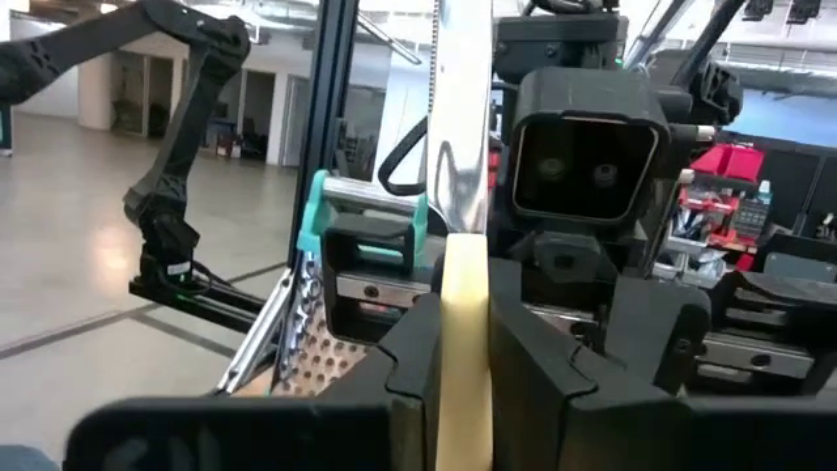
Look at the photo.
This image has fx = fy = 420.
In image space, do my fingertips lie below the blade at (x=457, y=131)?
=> yes
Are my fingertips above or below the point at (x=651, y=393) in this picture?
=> above
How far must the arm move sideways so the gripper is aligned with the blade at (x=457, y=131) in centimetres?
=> 0.2 cm left
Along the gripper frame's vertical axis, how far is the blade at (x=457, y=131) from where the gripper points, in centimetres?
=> 4.4 cm up
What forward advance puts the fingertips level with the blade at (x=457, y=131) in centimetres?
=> 0.5 cm
